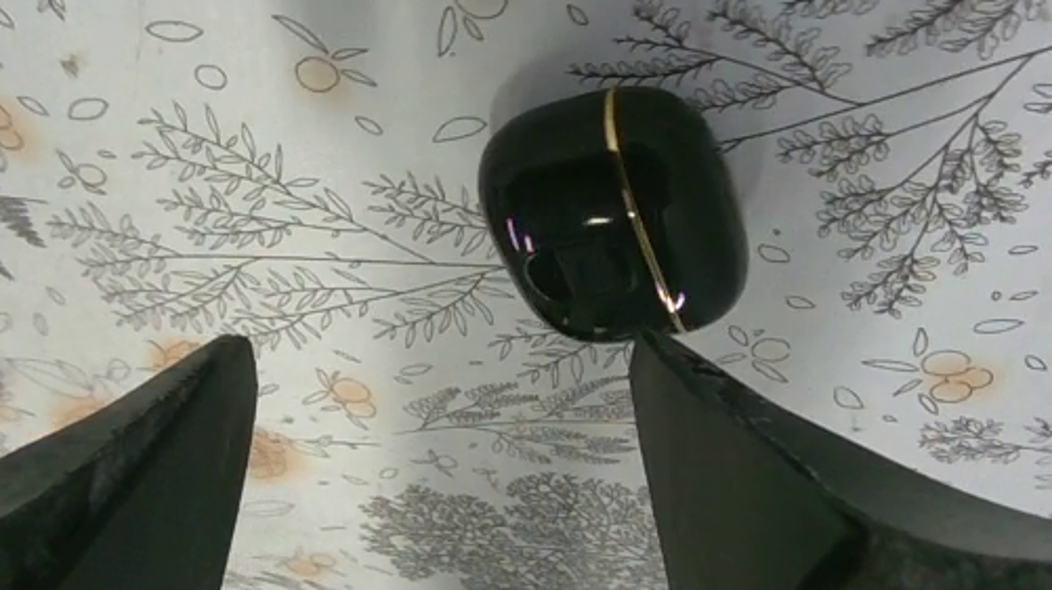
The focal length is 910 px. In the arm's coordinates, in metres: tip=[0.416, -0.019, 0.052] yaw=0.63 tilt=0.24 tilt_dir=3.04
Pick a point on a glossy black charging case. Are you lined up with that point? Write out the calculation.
Glossy black charging case: at (603, 179)
Where the gripper would land: (486, 176)
Offset right in the picture ≈ 0.023 m
Offset up in the picture ≈ 0.018 m
Picture right, in the arm's axes = (cos(yaw), sin(yaw)) = (cos(0.63), sin(0.63)) = (0.808, 0.589)
Picture up, in the arm's axes = (-sin(yaw), cos(yaw)) = (-0.589, 0.808)
Move = offset right × picture right + offset up × picture up = 0.023 × (0.808, 0.589) + 0.018 × (-0.589, 0.808) = (0.008, 0.028) m
Target = tip + move = (0.416, -0.019) + (0.008, 0.028) = (0.424, 0.009) m
Distance to move = √(0.008² + 0.028²) = 0.029 m
Lined up (within 0.02 m)? 0.029 ≥ 0.02, so no
